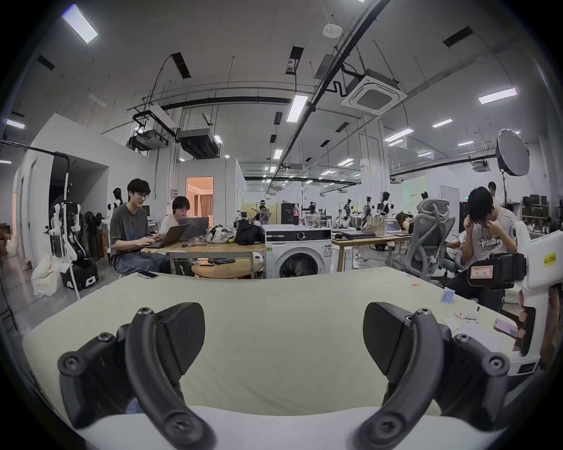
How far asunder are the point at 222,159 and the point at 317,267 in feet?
19.02

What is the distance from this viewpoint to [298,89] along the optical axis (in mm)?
3363

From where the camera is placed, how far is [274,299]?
77.8 cm

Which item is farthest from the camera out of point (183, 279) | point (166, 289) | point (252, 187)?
point (252, 187)

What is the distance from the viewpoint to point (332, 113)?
560.3cm

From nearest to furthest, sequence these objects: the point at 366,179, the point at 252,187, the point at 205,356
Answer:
the point at 205,356 → the point at 366,179 → the point at 252,187

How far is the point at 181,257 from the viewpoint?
129.1cm

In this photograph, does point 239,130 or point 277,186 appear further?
point 277,186

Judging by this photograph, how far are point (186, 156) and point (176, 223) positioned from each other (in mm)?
5397

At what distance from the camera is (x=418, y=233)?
113.9 cm

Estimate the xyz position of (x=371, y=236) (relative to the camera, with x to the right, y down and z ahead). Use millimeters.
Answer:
(889, 114, 1513)

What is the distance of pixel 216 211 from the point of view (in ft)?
19.23

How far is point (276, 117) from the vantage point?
6.08m

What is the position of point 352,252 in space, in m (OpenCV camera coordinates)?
(1.103, 0.418, 2.448)

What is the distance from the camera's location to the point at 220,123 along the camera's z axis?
6014 millimetres

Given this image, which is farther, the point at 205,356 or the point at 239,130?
the point at 239,130

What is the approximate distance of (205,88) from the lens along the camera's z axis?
3.03 metres

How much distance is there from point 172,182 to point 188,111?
9.081 ft

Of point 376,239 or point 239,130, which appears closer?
point 376,239

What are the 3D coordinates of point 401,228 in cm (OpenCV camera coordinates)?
(169.0, 5.0, 197.8)

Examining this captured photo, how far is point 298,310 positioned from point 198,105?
688.1 centimetres

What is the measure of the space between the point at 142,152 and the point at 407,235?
7522 mm

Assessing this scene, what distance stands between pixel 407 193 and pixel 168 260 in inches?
240.38
